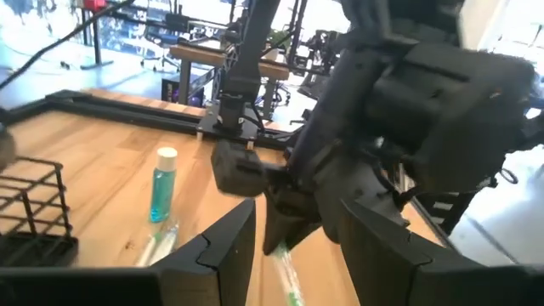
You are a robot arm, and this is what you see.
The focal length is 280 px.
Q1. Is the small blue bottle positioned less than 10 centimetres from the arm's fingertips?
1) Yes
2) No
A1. 2) No

